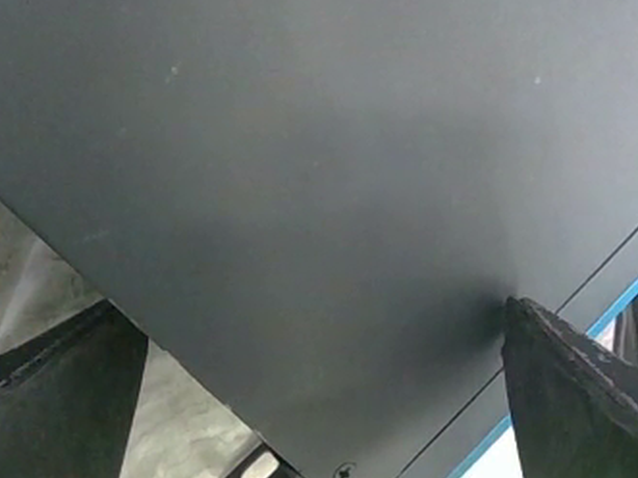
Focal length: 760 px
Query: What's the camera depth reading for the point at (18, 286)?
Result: 0.139 m.
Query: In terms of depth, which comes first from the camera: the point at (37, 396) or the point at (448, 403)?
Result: The point at (37, 396).
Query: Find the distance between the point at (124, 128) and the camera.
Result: 0.088 m.
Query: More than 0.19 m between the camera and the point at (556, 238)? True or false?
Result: False.
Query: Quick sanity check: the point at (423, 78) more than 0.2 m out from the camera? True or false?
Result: False.
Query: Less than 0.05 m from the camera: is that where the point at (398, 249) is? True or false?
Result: False.
